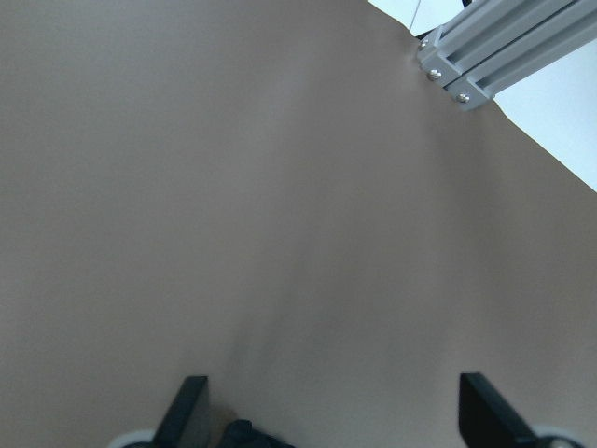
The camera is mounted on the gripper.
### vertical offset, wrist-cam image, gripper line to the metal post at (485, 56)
Approximately 0.164 m up.

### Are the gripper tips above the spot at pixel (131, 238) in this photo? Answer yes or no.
No.

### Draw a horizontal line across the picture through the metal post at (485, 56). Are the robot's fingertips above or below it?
The robot's fingertips appear below the metal post at (485, 56) in the picture.

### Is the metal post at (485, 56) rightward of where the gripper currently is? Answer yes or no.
yes

